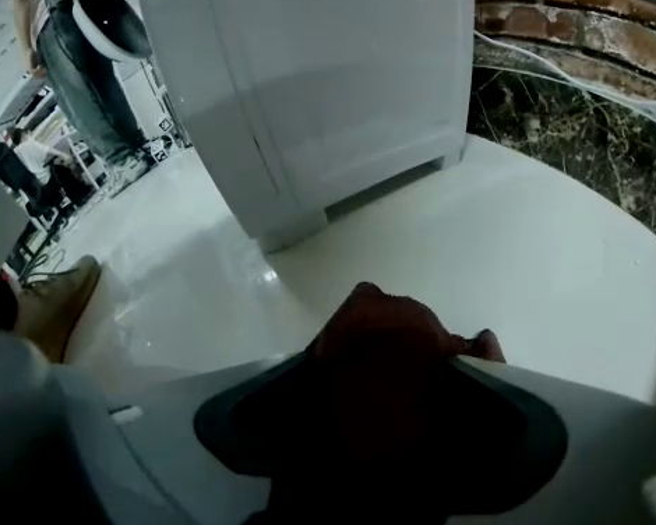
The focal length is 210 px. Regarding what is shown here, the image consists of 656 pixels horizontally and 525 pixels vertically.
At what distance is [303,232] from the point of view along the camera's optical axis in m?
0.203

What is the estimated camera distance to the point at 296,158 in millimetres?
157

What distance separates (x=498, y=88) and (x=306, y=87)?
1.000ft

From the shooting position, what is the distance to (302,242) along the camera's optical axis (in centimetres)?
20.7

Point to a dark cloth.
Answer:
(378, 461)

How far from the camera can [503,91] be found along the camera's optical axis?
0.603 ft

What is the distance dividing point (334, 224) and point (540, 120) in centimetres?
32.2

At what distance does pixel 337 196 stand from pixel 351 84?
96 millimetres

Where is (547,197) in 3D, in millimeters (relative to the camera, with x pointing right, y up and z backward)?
(244, 73, -149)

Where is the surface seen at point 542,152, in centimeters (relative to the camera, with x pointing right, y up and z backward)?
(29.7, 15.9, -17.8)

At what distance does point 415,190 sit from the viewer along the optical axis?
0.214m

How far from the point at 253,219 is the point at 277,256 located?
0.141ft

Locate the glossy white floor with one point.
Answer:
(525, 252)

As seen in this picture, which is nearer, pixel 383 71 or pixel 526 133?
pixel 383 71

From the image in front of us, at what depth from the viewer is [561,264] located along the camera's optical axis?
108mm

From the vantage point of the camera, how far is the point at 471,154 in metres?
0.234

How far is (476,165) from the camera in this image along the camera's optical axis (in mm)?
215

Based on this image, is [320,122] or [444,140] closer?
[320,122]
